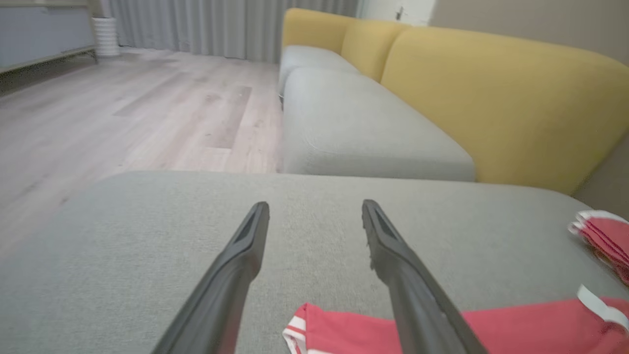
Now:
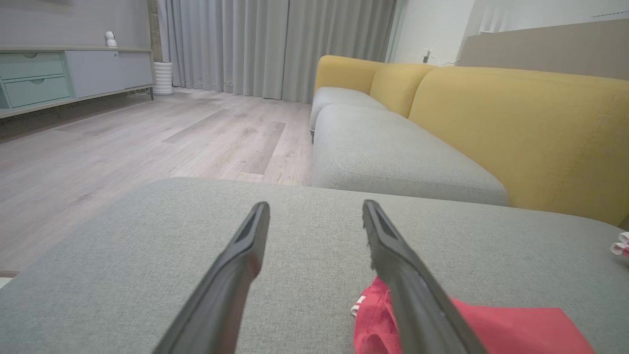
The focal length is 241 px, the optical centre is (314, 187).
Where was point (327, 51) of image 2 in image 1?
[293, 2]
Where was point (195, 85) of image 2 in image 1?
[145, 43]
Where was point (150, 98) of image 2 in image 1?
[94, 62]
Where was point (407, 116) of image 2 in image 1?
[379, 80]
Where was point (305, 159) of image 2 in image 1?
[276, 128]
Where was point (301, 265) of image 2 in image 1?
[275, 278]
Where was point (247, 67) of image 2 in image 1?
[204, 21]
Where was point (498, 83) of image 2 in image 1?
[471, 49]
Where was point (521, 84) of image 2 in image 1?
[494, 51]
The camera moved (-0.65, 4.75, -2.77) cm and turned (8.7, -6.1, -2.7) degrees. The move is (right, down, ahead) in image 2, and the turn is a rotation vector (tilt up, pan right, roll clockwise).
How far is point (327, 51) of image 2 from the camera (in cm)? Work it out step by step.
In image 1: (293, 2)
Lens distortion: small
Without the rotation = (293, 2) rotated by (-8.7, 6.1, 2.7) degrees = (327, 55)
Shift in y = 55 − 51 = 4 px, too small to triangulate
Depth ≈ 337.5 cm
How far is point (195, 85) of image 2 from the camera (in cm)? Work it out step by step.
In image 1: (145, 43)
Lens distortion: too large to triangulate
Depth ≈ 357.0 cm
